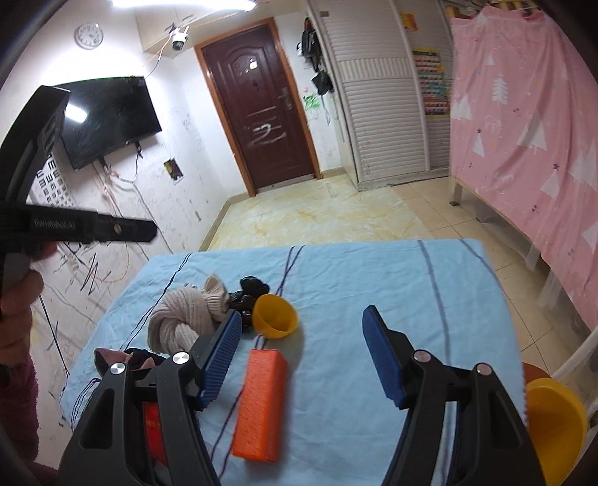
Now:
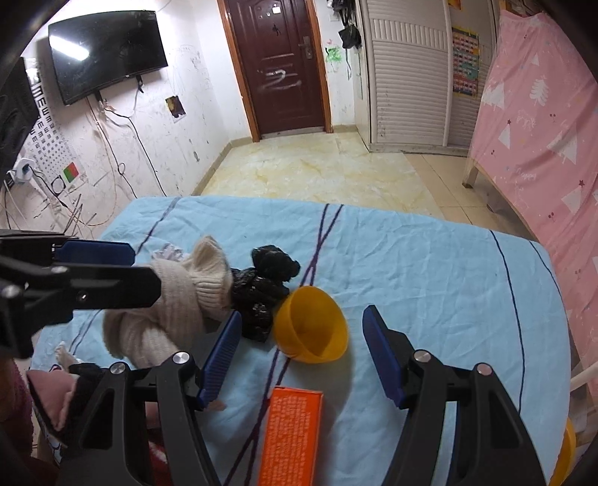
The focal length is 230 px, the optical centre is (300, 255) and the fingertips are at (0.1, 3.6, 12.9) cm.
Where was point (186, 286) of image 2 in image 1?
[200, 299]
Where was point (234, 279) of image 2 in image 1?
[230, 296]
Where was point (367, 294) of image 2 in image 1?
[314, 299]
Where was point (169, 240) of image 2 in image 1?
[186, 283]
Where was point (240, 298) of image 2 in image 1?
[234, 307]
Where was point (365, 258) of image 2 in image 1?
[315, 278]
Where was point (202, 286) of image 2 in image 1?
[210, 299]
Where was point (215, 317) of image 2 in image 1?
[218, 319]
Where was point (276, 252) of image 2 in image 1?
[253, 279]
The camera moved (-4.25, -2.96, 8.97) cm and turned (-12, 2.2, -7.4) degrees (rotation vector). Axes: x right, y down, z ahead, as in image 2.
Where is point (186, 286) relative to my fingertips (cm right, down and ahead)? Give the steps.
In image 1: (200, 299)
Lens distortion: small
With the camera's turn undone = (200, 299) rotated by (12, -2.2, 7.4) degrees = (189, 237)
Disparity in y = 237 - 286 = -49 px
Pixels from centre = 237 - 255 = -18 px
Depth = (focal length · move down - pixels from centre · move ahead) / disparity = (230 · (-2.96) - (-18) · 8.97) / (-49) = (-680.8 - (-161.46)) / (-49) = -519.34 / (-49) = 10.6 cm
Right of the camera ≈ -5.8 cm
Down from the camera ≈ 1.6 cm
Offset = (right, down, depth) - fingertips = (-5.8, 1.6, 10.6) - (0.1, 3.6, 12.9) = (-5.9, -2.0, -2.3) cm
Between the fingers? no
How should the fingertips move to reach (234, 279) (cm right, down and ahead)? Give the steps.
In image 1: (230, 296)
Lens distortion: small
With the camera's turn undone = (230, 296) rotated by (12, -2.2, 7.4) degrees = (219, 238)
Disparity in y = 238 - 279 = -41 px
Pixels from centre = 238 - 255 = -17 px
Depth = (focal length · move down - pixels from centre · move ahead) / disparity = (230 · (-2.96) - (-17) · 8.97) / (-41) = (-680.8 - (-152.49)) / (-41) = -528.31 / (-41) = 12.9 cm
Right of the camera = (x - centre x) · depth / focal length = (234 - 300) · 12.9 / 230 = -3.7 cm
Down from the camera = (y - centre y) · depth / focal length = (279 - 255) · 12.9 / 230 = 1.3 cm
Offset = (right, down, depth) - fingertips = (-3.7, 1.3, 12.9) - (0.1, 3.6, 12.9) = (-3.8, -2.3, 0.0) cm
Between the fingers? no
